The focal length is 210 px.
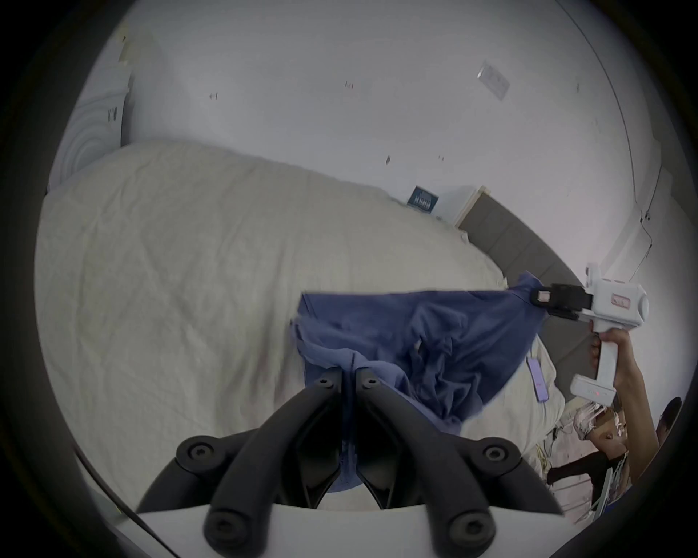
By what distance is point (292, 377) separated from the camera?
9.55 inches

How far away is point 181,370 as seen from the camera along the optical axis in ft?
0.59

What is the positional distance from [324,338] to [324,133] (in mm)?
968

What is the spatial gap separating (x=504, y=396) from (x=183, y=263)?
2.393 feet

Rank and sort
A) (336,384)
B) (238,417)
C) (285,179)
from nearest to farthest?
(336,384) < (238,417) < (285,179)

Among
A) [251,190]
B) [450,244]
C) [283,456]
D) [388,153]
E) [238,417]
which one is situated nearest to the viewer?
[283,456]

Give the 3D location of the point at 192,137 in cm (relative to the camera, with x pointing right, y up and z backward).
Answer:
(-82.6, 74.7, -69.9)

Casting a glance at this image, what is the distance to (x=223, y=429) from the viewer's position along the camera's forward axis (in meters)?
0.16

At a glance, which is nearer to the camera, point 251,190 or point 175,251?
point 175,251

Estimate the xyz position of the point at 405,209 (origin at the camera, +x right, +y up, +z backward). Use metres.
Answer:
(0.279, 0.352, -0.964)

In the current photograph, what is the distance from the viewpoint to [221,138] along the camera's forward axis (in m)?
0.75

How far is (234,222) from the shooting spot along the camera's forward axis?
39.2 centimetres

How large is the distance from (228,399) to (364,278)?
336 mm

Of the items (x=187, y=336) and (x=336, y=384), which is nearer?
(x=336, y=384)

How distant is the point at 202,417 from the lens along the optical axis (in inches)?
6.21

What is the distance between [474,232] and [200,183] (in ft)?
4.13

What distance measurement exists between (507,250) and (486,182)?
1.859 ft

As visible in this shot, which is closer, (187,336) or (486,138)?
(187,336)

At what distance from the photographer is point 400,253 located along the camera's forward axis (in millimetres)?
580

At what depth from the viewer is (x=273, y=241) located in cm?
40.2

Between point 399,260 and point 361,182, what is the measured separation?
0.68 m

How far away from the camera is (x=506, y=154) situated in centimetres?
89.7

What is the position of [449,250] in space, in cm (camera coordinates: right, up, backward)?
(40.9, 12.1, -77.4)
